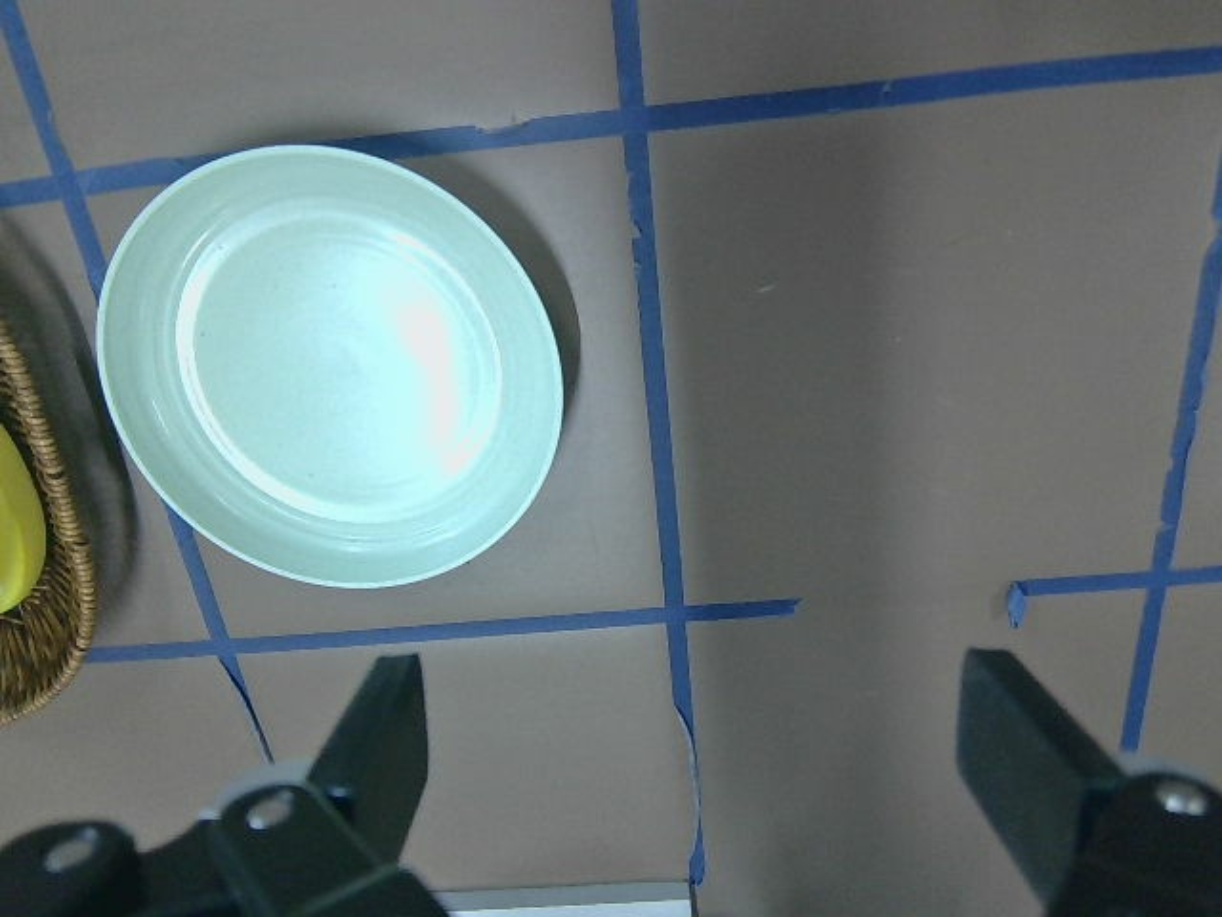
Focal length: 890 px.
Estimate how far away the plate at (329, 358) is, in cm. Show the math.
Actual size: about 19.5 cm
Edge pixels: (159, 195), (499, 536)
Size in pixels = sqrt((499 - 159)^2 + (536 - 195)^2) = 482 px
Distance = focal length * actual size / size in pixels = 890 * 19.5 / 482 = 36.0 cm
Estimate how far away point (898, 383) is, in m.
0.397
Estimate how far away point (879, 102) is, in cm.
35.0
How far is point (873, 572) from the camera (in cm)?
43.7
